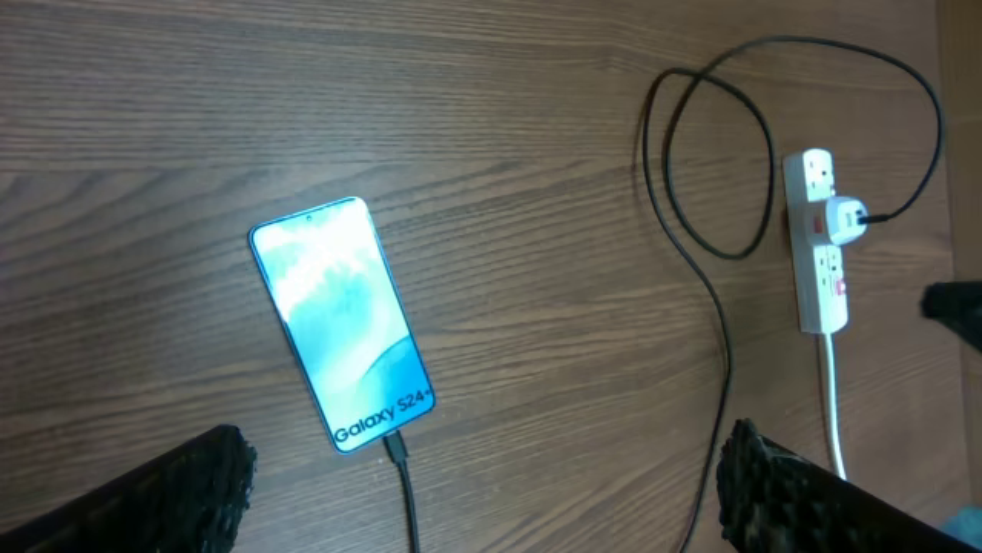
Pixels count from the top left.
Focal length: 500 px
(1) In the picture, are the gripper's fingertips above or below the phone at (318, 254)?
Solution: Below.
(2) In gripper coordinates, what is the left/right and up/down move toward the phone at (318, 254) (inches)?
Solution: 4.4 inches left and 2.2 inches down.
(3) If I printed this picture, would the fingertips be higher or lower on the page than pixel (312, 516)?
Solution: Higher.
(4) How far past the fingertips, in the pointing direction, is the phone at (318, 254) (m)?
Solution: About 0.222 meters.
